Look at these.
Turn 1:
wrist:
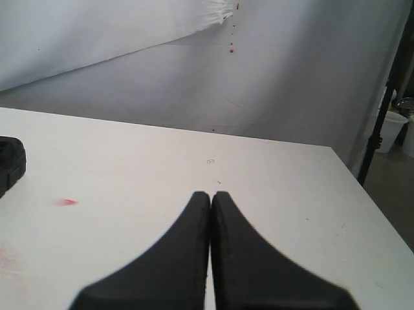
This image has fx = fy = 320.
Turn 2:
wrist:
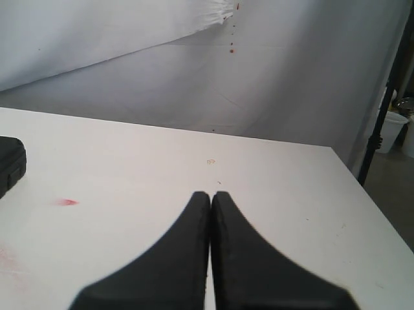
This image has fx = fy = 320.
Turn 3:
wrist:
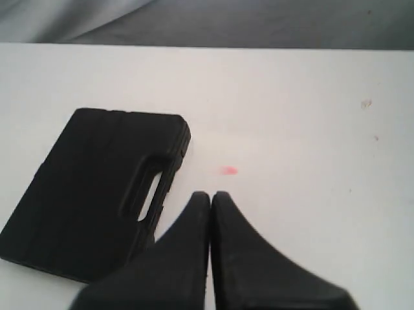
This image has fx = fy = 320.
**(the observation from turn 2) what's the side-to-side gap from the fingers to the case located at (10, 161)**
26.5 centimetres to the left.

